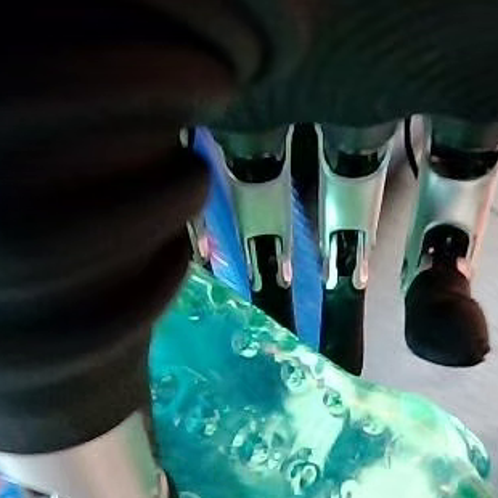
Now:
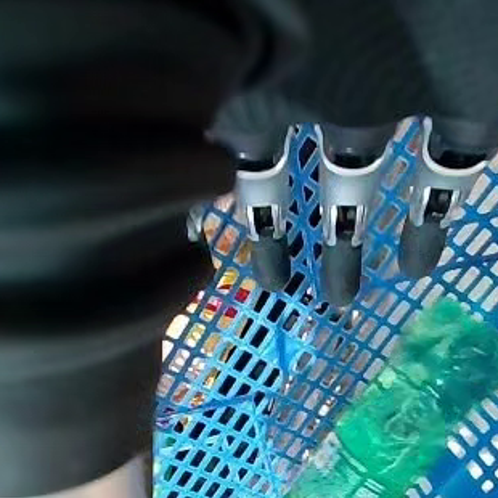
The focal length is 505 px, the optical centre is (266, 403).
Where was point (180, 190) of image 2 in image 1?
on the gripper
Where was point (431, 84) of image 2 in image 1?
on the gripper
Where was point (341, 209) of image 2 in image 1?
moved
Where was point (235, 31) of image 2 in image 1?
on the gripper
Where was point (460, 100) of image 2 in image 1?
on the gripper
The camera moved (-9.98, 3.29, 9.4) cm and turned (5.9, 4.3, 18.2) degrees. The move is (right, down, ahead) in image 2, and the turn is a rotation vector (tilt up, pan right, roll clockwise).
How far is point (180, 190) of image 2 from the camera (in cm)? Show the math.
Match in image 1: it moves with the camera, so can't triangulate
Estimated depth ~ 5.6 cm
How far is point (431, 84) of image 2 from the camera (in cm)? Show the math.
Match in image 1: it moves with the camera, so can't triangulate
Estimated depth ~ 7.3 cm
